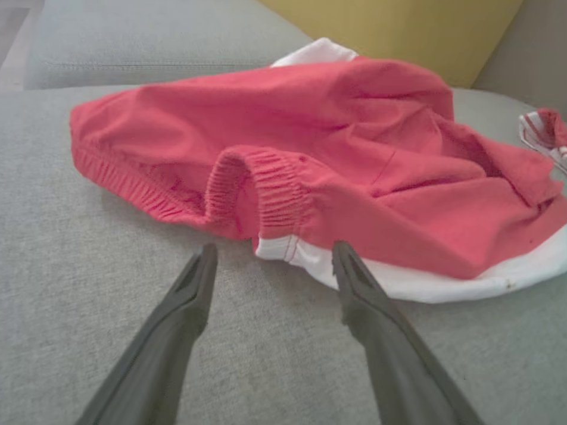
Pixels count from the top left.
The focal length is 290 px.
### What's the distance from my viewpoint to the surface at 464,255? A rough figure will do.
15 centimeters

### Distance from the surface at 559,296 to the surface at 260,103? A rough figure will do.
22 centimeters

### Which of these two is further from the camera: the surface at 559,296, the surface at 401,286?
The surface at 559,296

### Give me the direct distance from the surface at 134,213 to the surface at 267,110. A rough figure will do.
9 centimeters

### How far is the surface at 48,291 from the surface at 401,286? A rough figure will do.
16 centimeters

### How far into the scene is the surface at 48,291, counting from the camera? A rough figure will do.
12 centimeters

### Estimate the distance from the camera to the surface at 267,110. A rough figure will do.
15 centimeters

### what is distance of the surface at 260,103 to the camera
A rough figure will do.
15 centimeters

